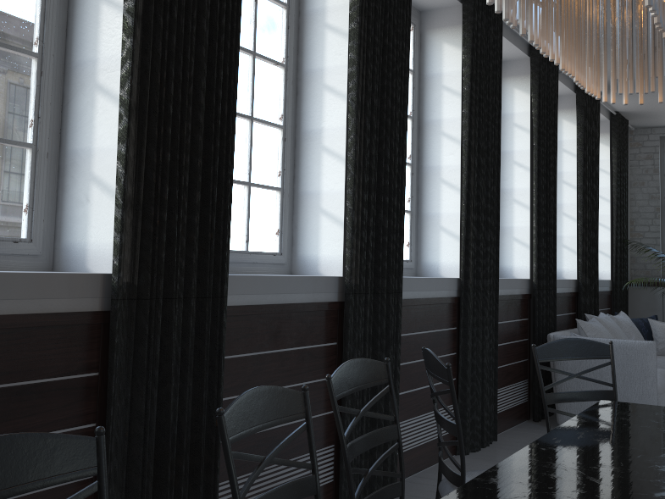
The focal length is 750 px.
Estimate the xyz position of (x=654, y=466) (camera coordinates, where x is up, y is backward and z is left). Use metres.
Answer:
(-0.63, -2.20, -0.94)

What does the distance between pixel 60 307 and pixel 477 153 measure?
3.56 metres

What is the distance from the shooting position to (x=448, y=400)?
5138 millimetres

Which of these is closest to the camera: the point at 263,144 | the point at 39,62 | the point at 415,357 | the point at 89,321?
the point at 89,321

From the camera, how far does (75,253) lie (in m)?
2.84

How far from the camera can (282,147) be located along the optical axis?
13.5ft

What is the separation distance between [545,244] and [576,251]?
135cm

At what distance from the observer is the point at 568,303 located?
7607 mm

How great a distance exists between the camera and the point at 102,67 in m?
2.81

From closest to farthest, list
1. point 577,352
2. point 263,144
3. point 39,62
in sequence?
1. point 39,62
2. point 577,352
3. point 263,144

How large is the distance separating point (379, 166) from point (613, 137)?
19.7ft

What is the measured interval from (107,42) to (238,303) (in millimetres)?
1207

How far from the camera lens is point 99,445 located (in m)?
1.41

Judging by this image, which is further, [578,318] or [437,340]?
[578,318]

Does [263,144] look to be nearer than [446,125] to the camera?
Yes

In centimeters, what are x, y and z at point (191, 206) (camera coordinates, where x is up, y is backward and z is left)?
(17, -294, 55)

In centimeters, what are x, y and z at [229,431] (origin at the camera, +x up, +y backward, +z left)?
(-40, -170, 23)

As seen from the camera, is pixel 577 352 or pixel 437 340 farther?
pixel 437 340

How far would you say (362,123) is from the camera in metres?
4.02

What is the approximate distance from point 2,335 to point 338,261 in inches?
77.6

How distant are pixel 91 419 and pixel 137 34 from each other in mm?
1373

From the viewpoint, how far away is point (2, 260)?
273 centimetres

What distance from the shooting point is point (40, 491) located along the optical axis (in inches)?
98.0
